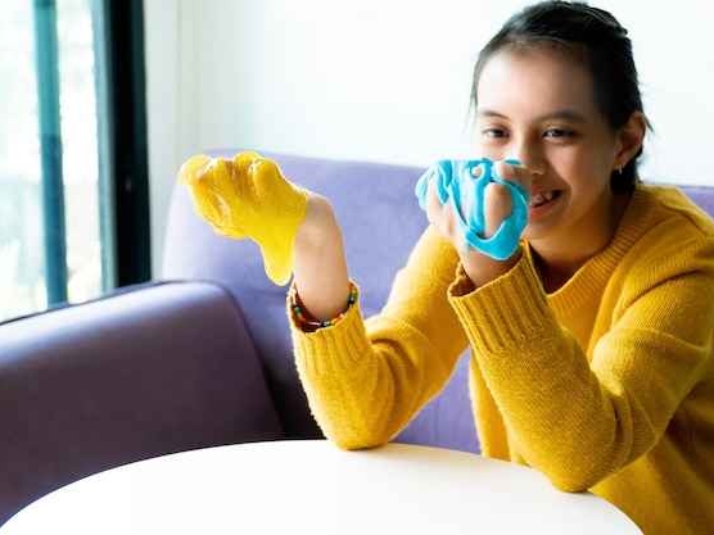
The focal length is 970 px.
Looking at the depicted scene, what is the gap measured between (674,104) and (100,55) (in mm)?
1238

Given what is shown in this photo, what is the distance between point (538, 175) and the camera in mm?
1051

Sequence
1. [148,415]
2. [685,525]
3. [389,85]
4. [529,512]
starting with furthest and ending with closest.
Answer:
[389,85] → [148,415] → [685,525] → [529,512]

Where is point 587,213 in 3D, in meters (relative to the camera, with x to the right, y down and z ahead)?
(0.27, -0.06, 1.14)

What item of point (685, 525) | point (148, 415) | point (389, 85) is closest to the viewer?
point (685, 525)

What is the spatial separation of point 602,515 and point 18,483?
2.67ft

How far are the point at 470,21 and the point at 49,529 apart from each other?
130 centimetres

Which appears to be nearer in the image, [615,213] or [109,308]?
[615,213]

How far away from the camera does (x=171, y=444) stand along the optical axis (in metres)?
1.56

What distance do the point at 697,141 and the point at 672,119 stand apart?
0.19ft

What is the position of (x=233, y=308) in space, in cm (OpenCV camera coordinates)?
(-23, 8, 180)

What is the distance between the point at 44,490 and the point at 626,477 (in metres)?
0.78

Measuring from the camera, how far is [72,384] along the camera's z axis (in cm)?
142

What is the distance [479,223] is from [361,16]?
1.26 meters

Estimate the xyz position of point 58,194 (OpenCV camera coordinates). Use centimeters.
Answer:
(-66, -16, 213)

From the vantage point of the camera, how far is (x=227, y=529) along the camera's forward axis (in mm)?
837

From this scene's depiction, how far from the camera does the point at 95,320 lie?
153 centimetres

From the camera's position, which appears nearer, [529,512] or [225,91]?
[529,512]

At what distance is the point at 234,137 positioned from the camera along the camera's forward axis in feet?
7.44

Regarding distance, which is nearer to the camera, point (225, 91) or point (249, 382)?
point (249, 382)

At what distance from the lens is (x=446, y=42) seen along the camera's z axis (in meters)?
1.87

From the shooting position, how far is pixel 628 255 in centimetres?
110

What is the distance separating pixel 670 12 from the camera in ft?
5.30
